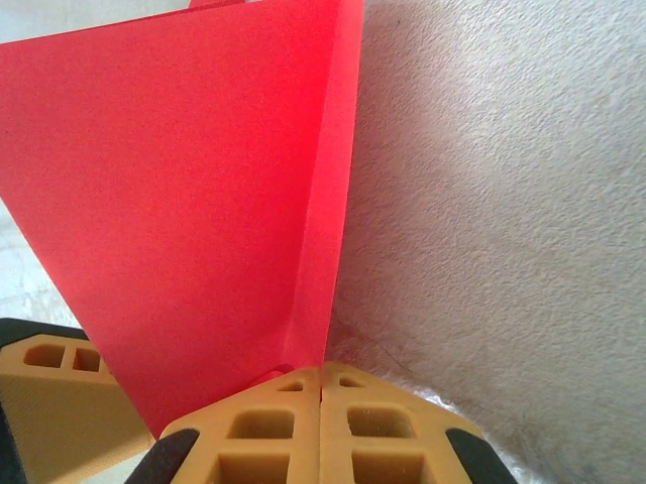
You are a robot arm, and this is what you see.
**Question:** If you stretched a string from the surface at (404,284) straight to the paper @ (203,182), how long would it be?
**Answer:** Around 5.4 cm.

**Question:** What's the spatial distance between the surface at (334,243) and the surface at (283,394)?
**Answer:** Around 3.8 cm.

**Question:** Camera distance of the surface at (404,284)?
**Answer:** Around 9.7 cm.

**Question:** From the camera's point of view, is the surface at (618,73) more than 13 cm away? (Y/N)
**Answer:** N.

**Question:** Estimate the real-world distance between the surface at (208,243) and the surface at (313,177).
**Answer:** Around 3.0 cm.

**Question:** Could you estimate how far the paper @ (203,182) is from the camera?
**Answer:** Around 9.2 cm.

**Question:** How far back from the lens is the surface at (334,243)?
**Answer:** Around 9.9 cm.

